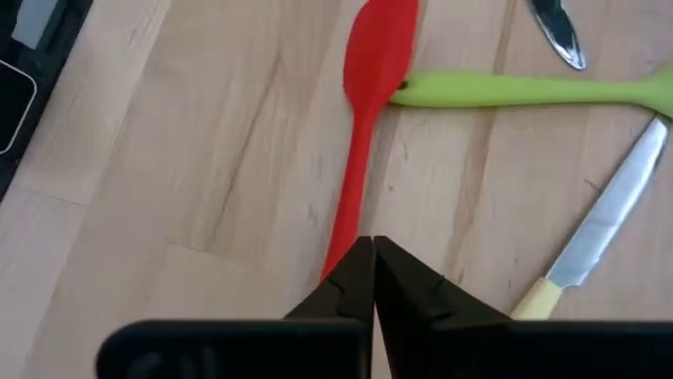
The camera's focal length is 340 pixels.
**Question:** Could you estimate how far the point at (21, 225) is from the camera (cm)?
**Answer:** 16.6 cm

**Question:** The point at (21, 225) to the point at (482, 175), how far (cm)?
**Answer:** 22.7 cm

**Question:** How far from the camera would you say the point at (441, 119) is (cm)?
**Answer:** 17.2 cm

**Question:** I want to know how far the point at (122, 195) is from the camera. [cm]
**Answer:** 16.8 cm

